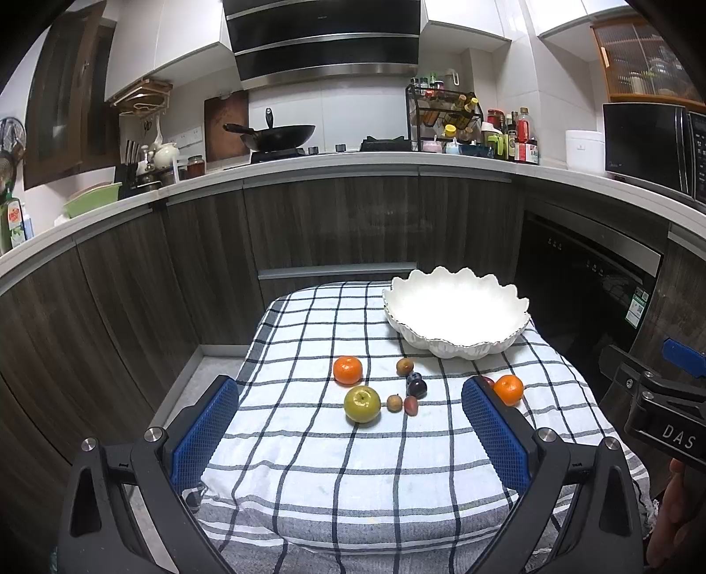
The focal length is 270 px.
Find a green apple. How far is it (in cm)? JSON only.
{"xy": [361, 403], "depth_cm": 31.2}
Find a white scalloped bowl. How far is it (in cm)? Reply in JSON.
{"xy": [462, 313], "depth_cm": 53.3}
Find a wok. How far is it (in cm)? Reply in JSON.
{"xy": [285, 136], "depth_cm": 89.8}
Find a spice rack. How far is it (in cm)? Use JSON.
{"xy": [422, 100], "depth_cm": 93.7}
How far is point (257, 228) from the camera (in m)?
0.878
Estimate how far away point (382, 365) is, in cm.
42.5
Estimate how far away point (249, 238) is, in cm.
89.4
